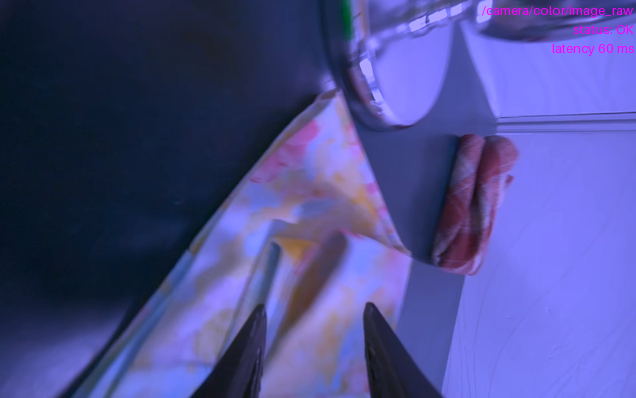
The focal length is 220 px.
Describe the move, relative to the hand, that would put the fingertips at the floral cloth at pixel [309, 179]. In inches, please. left: 0.1, up: 1.6 and forward: 1.9
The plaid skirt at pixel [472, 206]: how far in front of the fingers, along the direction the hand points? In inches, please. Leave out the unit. 8.4
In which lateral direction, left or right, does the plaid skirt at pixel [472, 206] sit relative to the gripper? right
